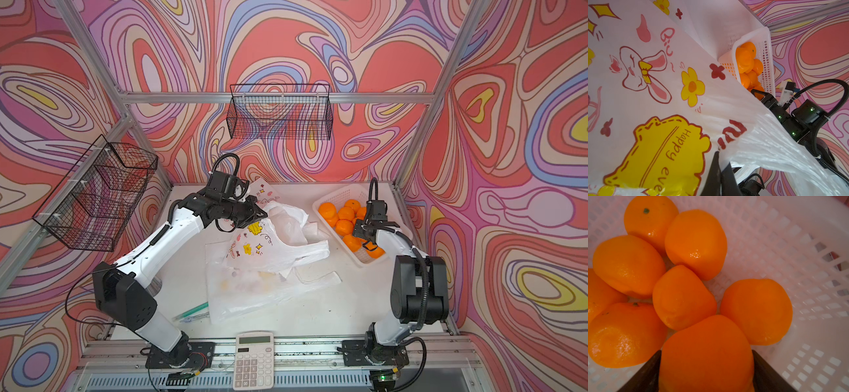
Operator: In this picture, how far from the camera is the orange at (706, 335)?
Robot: 7.5 cm
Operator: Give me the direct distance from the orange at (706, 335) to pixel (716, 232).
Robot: 9.3 cm
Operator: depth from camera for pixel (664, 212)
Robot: 13.1 cm
